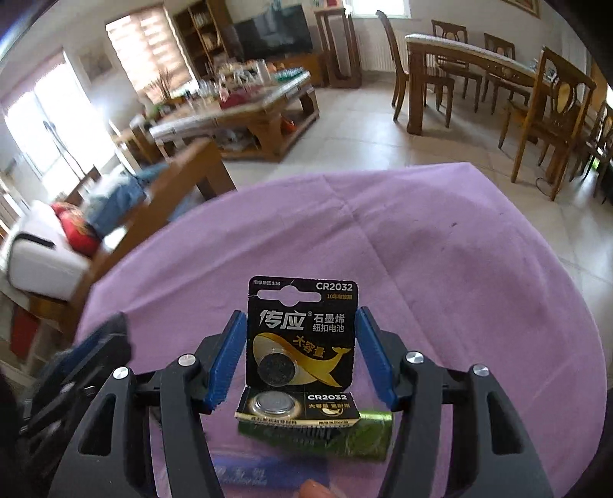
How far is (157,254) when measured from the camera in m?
0.223

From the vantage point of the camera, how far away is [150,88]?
218.6cm

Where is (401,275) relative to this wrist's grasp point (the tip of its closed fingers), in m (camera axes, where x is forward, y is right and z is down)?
(0.025, 0.069, -0.023)

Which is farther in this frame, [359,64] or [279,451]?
[359,64]

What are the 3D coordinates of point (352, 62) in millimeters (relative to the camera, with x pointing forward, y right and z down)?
(2034, 600, -2274)

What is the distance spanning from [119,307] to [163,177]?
0.684 metres

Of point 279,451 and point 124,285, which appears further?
point 124,285

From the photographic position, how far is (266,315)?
0.379ft

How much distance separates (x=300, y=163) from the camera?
1481mm

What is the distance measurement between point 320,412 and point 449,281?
0.122 m

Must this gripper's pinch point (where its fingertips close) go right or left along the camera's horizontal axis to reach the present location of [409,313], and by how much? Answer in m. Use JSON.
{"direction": "right", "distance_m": 0.069}

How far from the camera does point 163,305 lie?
0.185 meters

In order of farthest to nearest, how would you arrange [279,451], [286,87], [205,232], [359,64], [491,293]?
[359,64]
[286,87]
[205,232]
[491,293]
[279,451]

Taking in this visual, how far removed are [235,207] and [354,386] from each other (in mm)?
194

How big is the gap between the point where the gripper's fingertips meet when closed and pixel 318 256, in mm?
62

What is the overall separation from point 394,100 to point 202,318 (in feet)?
7.862

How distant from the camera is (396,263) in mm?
160

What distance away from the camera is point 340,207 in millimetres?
201

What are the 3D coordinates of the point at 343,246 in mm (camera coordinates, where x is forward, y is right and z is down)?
(179, 32, -8)

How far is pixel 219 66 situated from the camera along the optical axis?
2609 mm

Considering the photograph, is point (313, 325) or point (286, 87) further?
point (286, 87)

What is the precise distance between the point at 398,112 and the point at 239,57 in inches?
99.59

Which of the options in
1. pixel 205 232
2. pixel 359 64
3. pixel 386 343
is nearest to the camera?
pixel 386 343

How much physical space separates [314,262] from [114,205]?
0.796 meters

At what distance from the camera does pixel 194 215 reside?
24.3cm

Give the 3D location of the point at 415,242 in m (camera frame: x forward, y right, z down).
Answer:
(0.166, 0.087, -0.011)

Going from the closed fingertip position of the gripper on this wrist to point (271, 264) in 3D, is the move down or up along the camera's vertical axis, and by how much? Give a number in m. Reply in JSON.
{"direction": "up", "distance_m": 0.030}
